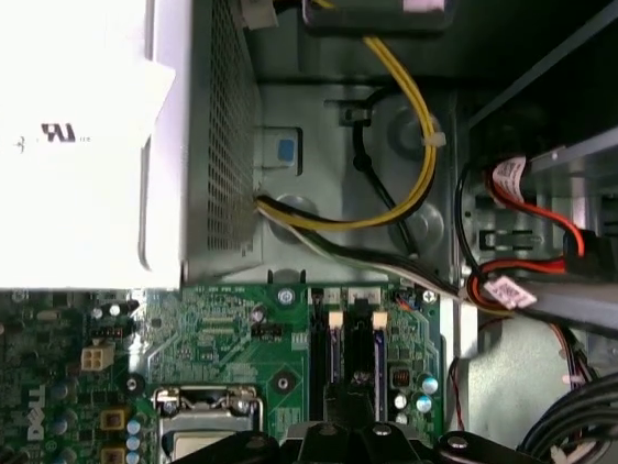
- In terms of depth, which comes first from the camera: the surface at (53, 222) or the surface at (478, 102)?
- the surface at (53, 222)
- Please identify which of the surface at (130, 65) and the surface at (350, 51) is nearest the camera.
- the surface at (130, 65)
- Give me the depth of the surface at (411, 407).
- 214 millimetres
